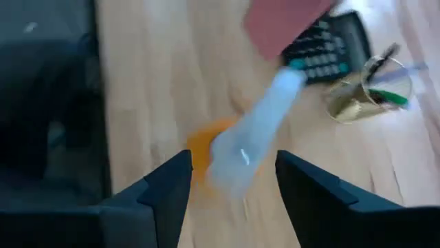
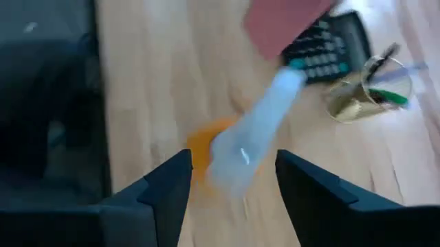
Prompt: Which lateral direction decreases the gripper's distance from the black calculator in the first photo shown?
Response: right

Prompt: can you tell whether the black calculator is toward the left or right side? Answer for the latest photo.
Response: right

